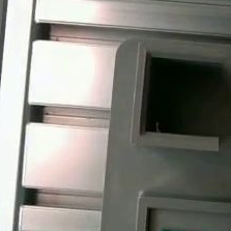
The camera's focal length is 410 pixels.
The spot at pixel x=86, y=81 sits 20.2 centimeters from the camera.
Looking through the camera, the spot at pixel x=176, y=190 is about 18.7 centimeters away.
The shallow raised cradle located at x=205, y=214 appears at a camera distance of 17.7 centimeters.
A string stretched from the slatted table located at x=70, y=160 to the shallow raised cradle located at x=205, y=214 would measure 6.9 centimeters.
